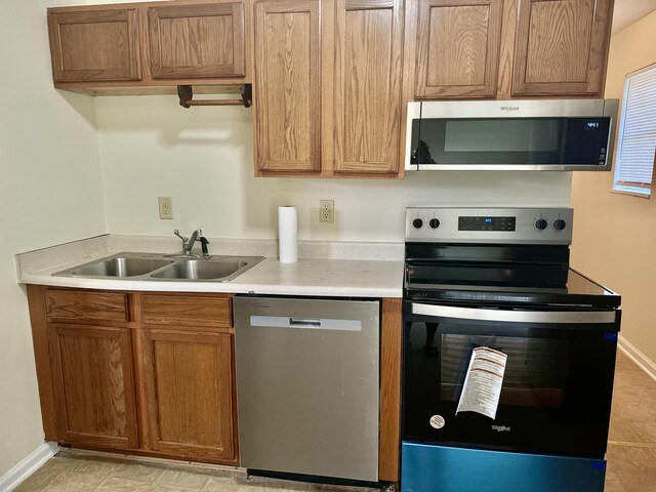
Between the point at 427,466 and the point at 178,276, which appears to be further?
the point at 178,276

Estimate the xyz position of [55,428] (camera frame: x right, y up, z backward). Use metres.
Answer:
(-1.26, -0.85, -2.06)

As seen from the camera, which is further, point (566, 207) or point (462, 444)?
point (566, 207)

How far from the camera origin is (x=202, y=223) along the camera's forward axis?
2.40 meters

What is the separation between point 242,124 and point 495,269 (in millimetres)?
1423

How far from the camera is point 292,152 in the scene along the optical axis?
195 cm

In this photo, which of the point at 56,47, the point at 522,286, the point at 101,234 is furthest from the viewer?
the point at 101,234

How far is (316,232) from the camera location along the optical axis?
2.33m

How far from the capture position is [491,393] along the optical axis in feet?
5.33

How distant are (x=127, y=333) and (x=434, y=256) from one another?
1426 millimetres

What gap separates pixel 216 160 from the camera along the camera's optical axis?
7.63ft

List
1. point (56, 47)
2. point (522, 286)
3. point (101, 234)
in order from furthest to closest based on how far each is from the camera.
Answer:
point (101, 234) > point (56, 47) > point (522, 286)

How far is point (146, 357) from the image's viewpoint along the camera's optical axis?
1.91 meters

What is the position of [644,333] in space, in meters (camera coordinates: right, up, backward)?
(2.17, -0.60, -3.04)

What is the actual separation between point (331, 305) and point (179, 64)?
4.13 feet

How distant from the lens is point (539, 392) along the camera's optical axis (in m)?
1.62

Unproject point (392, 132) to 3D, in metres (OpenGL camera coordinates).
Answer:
(0.27, 0.48, -1.88)

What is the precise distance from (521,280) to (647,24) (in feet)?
7.97

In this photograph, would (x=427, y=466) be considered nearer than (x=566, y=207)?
Yes

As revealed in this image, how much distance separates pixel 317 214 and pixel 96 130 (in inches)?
50.4

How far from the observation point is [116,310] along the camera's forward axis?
1.88m

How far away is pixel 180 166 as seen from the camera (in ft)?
7.75

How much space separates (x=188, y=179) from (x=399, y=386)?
1.51m
